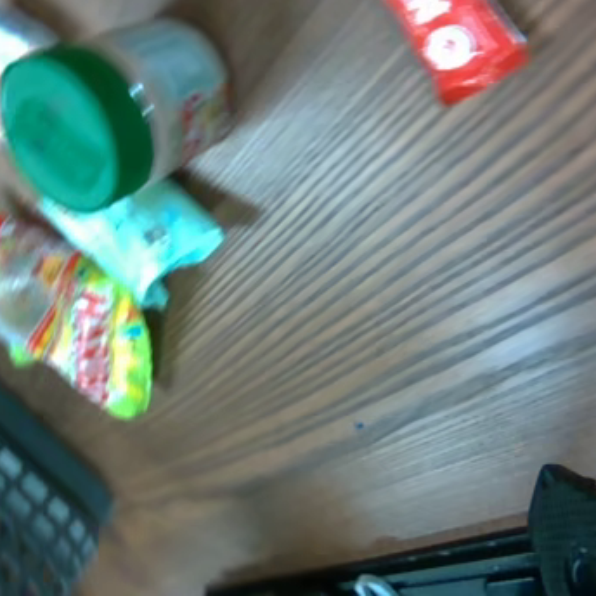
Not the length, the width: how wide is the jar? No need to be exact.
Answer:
6 centimetres.
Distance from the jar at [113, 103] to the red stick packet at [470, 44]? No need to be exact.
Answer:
13 centimetres.
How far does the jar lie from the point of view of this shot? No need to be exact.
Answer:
21 centimetres.
